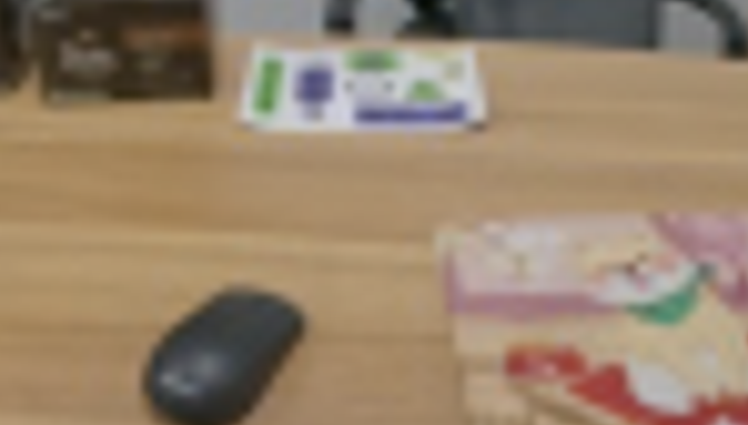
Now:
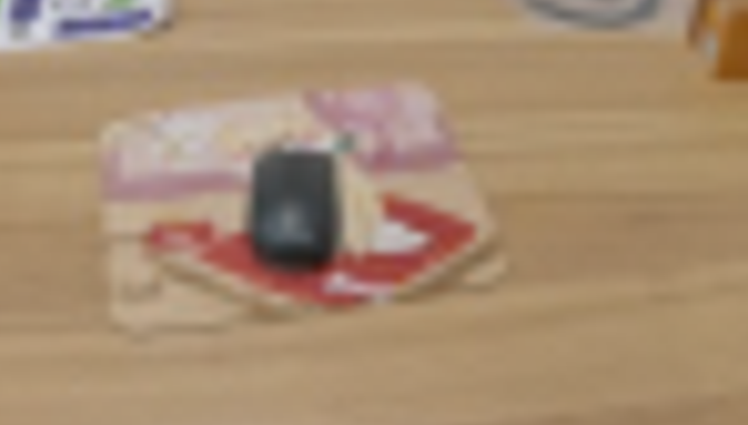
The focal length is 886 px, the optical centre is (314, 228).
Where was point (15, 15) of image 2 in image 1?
[303, 93]
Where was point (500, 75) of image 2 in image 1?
out of view
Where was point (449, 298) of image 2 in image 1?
out of view
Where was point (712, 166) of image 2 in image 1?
out of view
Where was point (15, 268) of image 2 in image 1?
[346, 384]
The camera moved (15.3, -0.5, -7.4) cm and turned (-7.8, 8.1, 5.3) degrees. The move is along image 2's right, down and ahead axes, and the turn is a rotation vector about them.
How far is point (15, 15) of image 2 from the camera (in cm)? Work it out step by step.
Same point in image 1: (303, 93)
Lens distortion: too large to triangulate
Estimated depth ≈ 77.9 cm
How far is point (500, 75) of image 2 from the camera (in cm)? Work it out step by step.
Same point in image 1: out of view, so can't triangulate
Estimated depth ≈ 71.6 cm
